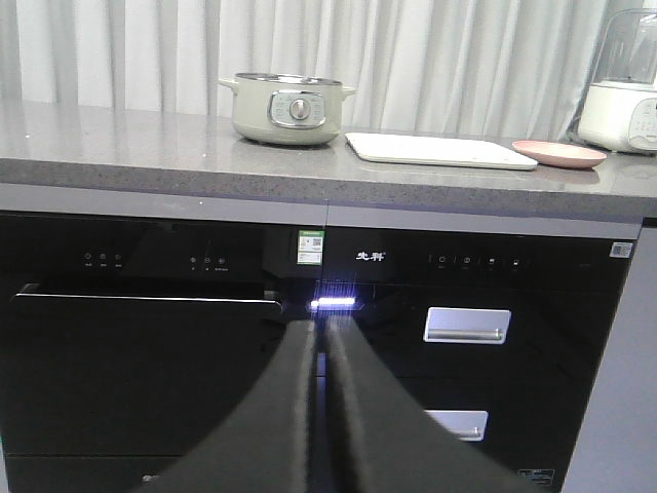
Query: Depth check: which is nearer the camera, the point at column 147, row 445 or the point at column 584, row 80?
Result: the point at column 147, row 445
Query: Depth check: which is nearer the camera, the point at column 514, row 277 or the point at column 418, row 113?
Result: the point at column 514, row 277
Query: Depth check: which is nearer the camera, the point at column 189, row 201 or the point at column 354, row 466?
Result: the point at column 354, row 466
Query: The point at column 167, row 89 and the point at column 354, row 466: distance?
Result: approximately 149.3cm
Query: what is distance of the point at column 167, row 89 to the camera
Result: approximately 144.0cm
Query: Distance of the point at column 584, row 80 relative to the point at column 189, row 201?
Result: approximately 122.0cm
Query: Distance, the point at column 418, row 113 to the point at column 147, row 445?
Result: approximately 110.3cm
